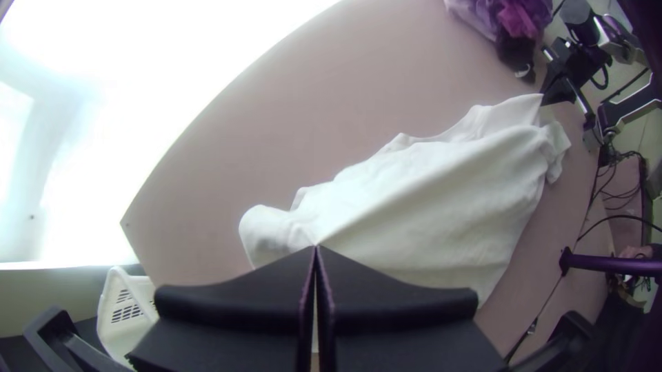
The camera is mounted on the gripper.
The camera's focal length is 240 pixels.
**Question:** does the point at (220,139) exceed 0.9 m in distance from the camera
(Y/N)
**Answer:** N

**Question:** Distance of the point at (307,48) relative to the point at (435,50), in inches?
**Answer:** 9.6 in

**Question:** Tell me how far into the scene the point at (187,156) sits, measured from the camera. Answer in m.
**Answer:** 0.378 m

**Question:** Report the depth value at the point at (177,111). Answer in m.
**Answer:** 0.413 m

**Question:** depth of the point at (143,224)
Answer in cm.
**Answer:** 37.4 cm

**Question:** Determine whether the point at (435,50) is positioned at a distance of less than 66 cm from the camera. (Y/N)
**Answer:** Y

